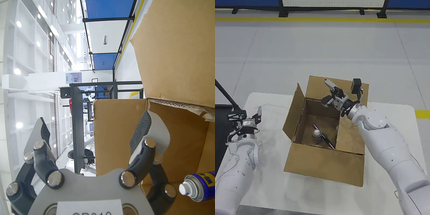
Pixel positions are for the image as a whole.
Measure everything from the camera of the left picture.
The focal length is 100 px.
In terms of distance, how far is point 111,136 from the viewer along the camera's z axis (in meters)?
0.243

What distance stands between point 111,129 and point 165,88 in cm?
14.4

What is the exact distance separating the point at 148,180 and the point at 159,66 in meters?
0.258

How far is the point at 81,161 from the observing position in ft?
2.877

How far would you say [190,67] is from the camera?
0.095 meters

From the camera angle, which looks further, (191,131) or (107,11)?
(107,11)

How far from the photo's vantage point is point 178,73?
11.2cm

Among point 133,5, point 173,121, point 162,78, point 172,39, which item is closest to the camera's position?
point 172,39

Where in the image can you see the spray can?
[207,186]

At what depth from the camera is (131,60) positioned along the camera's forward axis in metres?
2.509

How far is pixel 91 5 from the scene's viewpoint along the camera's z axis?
1.756 meters

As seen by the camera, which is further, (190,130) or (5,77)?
(5,77)

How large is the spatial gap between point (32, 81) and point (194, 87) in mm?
5029

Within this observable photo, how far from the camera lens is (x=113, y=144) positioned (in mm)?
247

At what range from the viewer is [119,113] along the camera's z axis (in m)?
0.231

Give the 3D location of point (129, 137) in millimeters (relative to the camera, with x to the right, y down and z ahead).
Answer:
(50, 74, 245)

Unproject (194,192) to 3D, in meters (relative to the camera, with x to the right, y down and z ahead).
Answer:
(0.143, 0.139, 0.159)

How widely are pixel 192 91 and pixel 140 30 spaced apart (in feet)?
0.382
